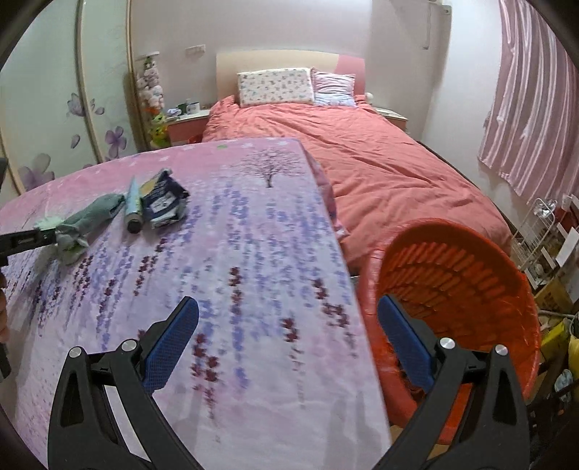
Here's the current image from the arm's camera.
Q: So how far away from us is the orange basket seen at (470,274) in this picture? [metres] No need to be exact.
A: Roughly 0.27 metres
Q: Which has the lower depth value, point (163,283) or point (356,88)?
A: Point (163,283)
Q: Tell me how far into the scene point (210,391) sits, measured from the camera. [metres] No need to be exact.
A: Roughly 0.11 metres
Q: Which of the two, point (289,185) or point (129,205), is further from the camera?
A: Point (289,185)
Q: Which is nearer to us in this shot, point (315,405) or point (336,129)?
A: Point (315,405)
